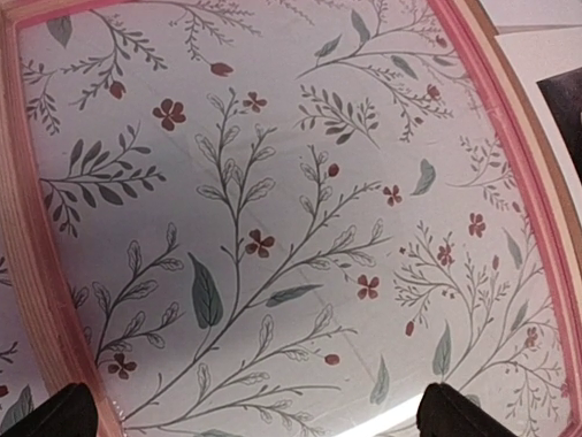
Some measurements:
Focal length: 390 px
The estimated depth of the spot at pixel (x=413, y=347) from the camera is 20.5 cm.
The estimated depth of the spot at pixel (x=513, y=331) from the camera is 23.3 cm.
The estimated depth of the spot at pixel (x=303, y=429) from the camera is 17.6 cm.
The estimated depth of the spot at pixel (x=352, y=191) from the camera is 21.0 cm.
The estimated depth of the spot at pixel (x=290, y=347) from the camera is 18.3 cm.
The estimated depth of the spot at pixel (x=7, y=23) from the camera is 15.5 cm.
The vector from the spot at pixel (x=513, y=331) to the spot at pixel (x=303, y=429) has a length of 15.9 cm.
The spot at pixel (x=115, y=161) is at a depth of 17.2 cm.
